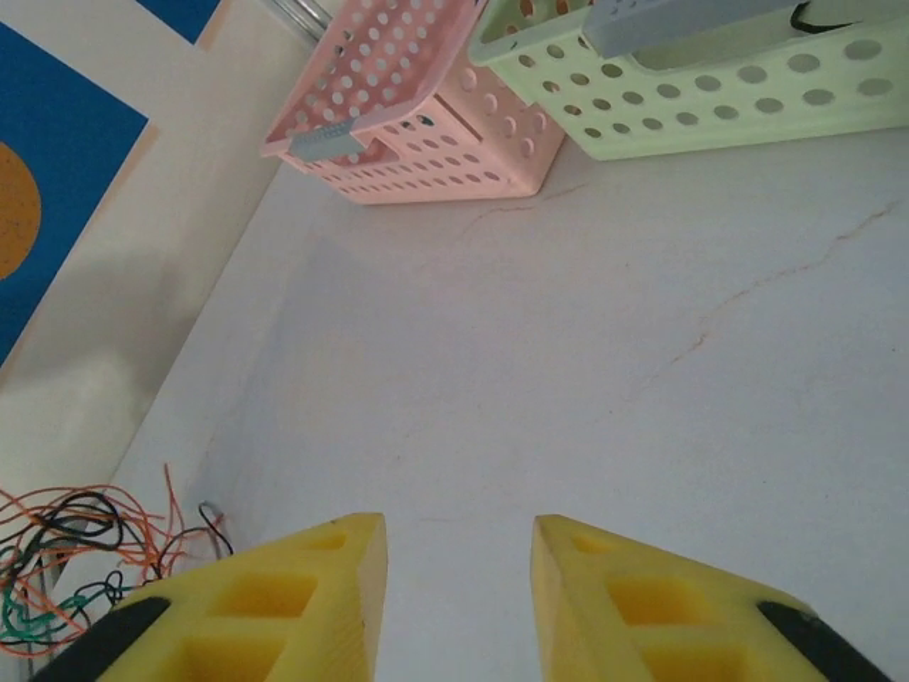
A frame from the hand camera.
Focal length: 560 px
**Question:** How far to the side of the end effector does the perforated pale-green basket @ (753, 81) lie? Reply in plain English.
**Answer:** Best guess: 9.1 centimetres right.

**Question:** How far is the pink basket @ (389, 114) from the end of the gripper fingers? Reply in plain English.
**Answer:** Looks like 20.7 centimetres.

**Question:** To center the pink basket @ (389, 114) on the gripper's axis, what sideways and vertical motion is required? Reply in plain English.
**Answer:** The in-plane displacement from the gripper axis to the pink basket @ (389, 114) amounts to 3.1 centimetres left and 5.1 centimetres up.

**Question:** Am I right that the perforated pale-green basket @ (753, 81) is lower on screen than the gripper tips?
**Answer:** No.

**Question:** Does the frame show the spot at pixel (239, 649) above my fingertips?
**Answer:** No.

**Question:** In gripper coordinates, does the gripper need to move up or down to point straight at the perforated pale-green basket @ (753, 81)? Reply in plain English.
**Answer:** For pointing at the perforated pale-green basket @ (753, 81), the required vertical shift in the end effector's frame is up.

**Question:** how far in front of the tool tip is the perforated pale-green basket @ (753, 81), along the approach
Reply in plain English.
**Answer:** The perforated pale-green basket @ (753, 81) is 12.2 centimetres ahead.

